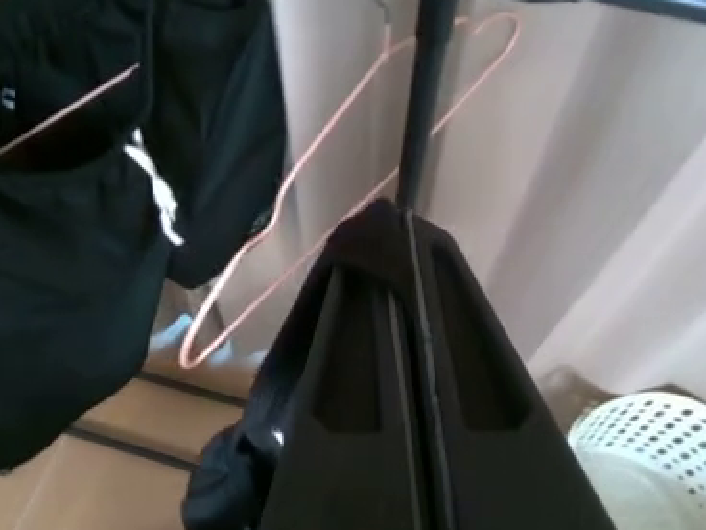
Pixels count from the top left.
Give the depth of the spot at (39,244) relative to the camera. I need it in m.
Roughly 0.584 meters.
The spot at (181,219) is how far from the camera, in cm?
It's roughly 73.1 centimeters from the lens.
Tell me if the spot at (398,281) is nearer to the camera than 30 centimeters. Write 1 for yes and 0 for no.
1
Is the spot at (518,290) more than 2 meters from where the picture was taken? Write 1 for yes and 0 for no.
0
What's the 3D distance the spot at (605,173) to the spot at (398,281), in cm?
They're about 69.3 centimeters apart.
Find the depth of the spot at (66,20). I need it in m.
Roughly 0.540 meters.
